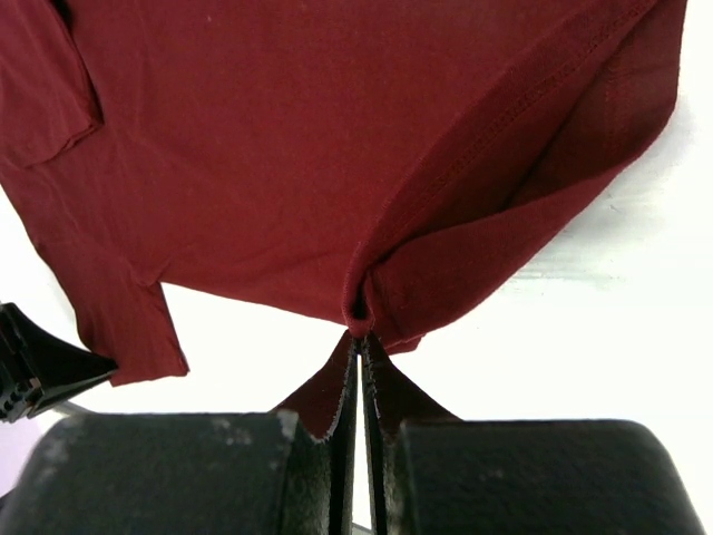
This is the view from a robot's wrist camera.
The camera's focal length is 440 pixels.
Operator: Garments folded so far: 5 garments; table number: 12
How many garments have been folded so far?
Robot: So far, 5 garments have been folded.
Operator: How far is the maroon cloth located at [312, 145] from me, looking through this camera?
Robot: It's roughly 23.1 centimeters from the lens.
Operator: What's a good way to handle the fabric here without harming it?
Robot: Pinch the edge gently and lift slowly.
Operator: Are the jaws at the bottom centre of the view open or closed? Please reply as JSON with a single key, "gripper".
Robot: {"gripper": "closed"}
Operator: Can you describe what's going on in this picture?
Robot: A dark red garment, which looks like a shirt, is spread over a bright white surface. Dark gripper fingers at the bottom of the view meet at a folded edge of the fabric, and another dark gripper tip is at the left by what looks like a sleeve.
